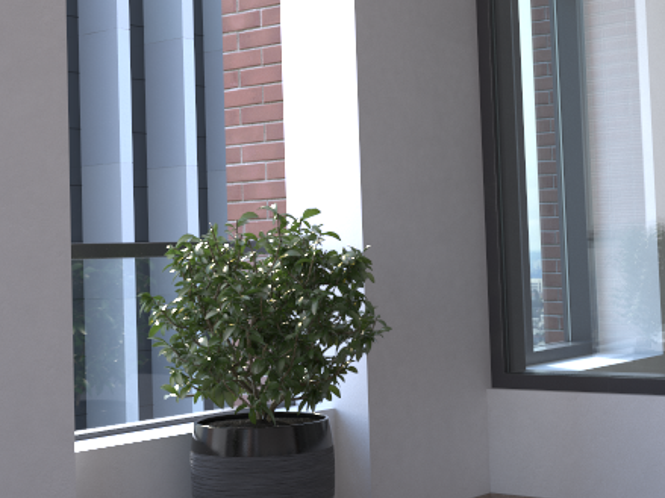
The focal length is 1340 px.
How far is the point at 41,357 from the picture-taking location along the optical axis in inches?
143

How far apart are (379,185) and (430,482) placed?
1.11 m

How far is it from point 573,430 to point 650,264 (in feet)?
2.26

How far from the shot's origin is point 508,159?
17.3 feet

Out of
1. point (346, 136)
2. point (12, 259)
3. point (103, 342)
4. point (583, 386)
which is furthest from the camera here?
point (583, 386)

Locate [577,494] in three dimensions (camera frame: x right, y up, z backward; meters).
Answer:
(0.91, -0.91, -5.05)

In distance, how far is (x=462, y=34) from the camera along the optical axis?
5251 millimetres

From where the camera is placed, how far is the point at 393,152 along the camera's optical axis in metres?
4.87

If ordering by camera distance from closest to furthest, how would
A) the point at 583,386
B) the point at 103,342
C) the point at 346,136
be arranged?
the point at 103,342 < the point at 346,136 < the point at 583,386

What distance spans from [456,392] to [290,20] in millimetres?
1538

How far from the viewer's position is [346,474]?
4.78 meters

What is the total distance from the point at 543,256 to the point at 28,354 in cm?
229

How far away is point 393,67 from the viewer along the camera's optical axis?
489 cm

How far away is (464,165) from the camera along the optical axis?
5.23m

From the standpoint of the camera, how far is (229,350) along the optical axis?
12.6 ft

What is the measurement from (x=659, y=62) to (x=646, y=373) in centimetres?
113

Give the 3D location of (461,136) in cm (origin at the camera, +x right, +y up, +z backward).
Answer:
(50, 44, -522)

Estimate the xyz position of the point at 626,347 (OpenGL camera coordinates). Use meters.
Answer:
(1.08, -0.36, -4.97)

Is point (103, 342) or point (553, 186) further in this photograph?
point (553, 186)

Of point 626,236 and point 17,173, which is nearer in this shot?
point 17,173

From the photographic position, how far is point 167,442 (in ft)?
13.7

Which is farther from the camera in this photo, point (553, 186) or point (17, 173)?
point (553, 186)

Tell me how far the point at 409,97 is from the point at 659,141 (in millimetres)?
924
